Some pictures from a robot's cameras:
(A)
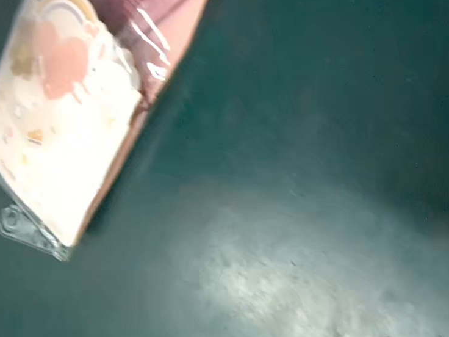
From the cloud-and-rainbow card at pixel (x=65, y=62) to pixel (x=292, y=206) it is 4.6 inches.
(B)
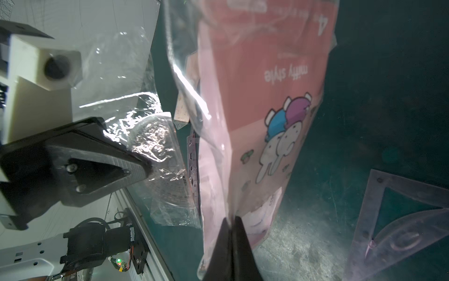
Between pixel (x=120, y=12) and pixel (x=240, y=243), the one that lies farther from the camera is pixel (x=120, y=12).
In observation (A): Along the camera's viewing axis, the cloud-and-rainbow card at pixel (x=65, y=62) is 7.8 inches out.
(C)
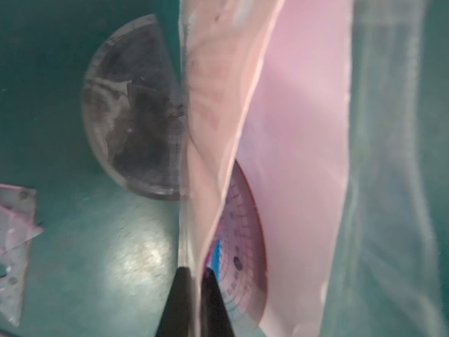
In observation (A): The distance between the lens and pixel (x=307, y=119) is 6.1 inches.
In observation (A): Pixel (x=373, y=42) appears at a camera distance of 5.5 inches.
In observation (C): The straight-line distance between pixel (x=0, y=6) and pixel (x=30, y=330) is 6.6 inches.
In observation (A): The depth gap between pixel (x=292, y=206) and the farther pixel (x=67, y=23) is 1.3 inches.
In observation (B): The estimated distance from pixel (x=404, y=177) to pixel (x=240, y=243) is 6.6 inches.
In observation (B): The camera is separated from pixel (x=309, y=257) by 6.9 inches.
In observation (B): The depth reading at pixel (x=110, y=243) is 16.0 inches.
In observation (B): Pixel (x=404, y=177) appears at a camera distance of 5.5 inches.
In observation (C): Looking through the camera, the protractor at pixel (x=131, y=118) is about 5.0 inches away.
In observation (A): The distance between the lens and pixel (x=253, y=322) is 6.9 inches.
